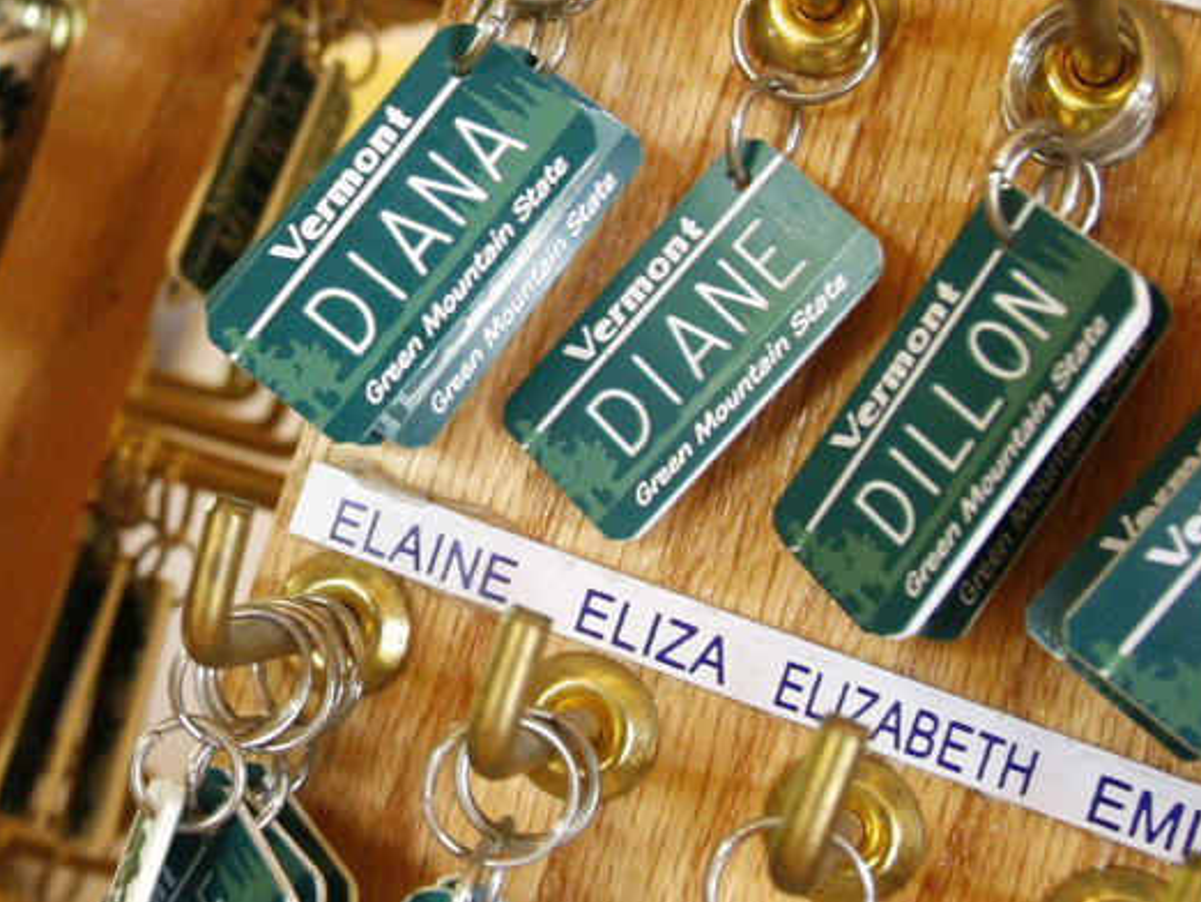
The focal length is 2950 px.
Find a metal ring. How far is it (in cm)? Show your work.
Location: (500, 829)
Edges: (424, 815), (599, 778)
Size in the image = sqrt((599 - 424)**2 + (815 - 778)**2) = 179 px
Physical size ~ 2.0 cm
Distance = focal length * physical size / size in the image = 2950 * 2.0 / 179 = 33.0 cm
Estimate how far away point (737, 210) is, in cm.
33.2
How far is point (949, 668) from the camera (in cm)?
33.4
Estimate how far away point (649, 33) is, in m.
0.35
